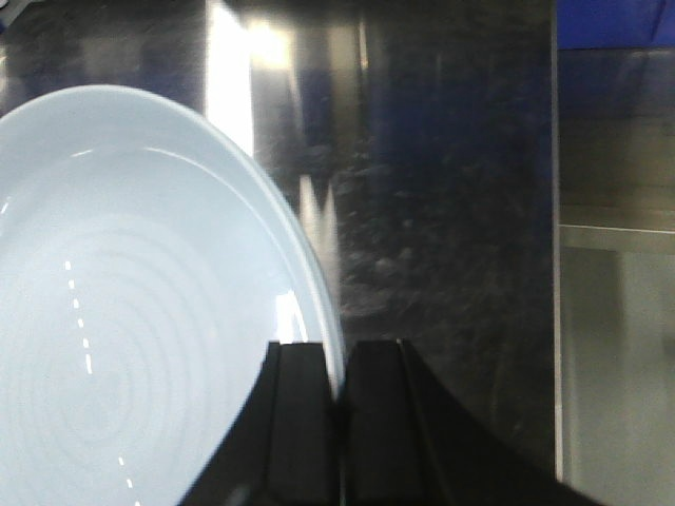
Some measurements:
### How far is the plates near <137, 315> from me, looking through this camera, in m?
0.170 metres.

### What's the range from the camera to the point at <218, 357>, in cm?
16.1 centimetres.

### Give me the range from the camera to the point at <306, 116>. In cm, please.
37.7 centimetres.

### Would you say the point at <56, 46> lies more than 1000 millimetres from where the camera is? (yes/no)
No.

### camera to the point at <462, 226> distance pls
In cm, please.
32.3 centimetres.

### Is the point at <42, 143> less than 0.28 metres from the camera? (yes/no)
Yes.

